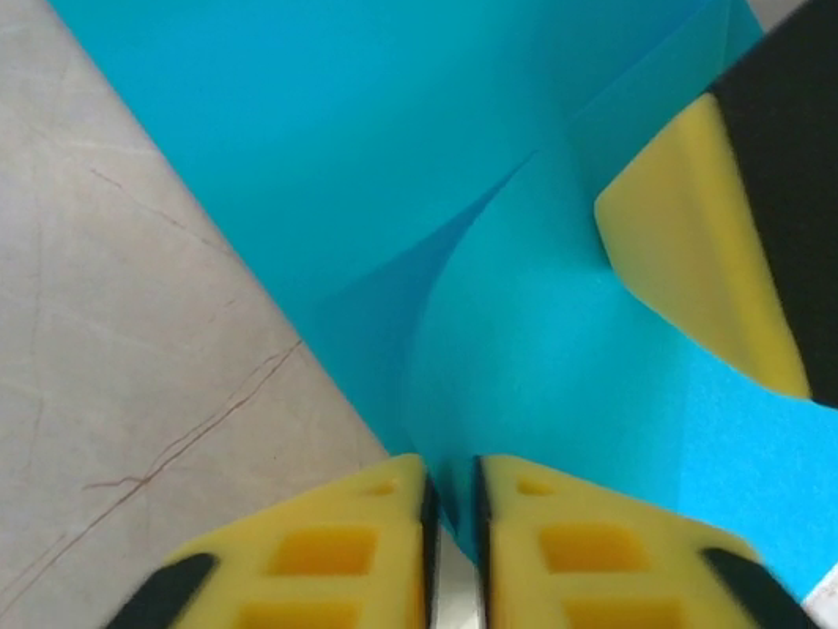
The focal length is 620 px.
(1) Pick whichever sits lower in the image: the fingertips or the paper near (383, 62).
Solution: The fingertips.
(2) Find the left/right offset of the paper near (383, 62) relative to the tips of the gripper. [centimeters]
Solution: 1.1 centimeters to the left.
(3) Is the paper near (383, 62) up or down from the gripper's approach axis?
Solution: Up.
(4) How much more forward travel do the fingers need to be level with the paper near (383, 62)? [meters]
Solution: 0.029 meters.
